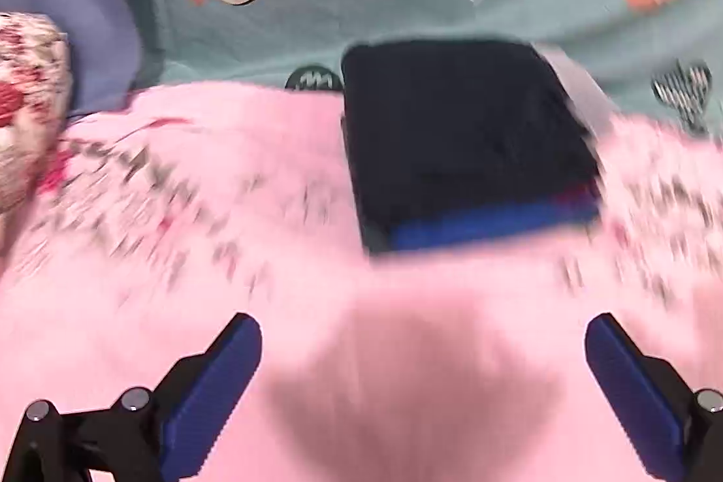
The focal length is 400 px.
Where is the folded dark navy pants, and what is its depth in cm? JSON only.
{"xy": [460, 126], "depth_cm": 30.3}
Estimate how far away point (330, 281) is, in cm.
30.5
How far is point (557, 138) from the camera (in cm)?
31.3
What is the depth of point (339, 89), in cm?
46.7
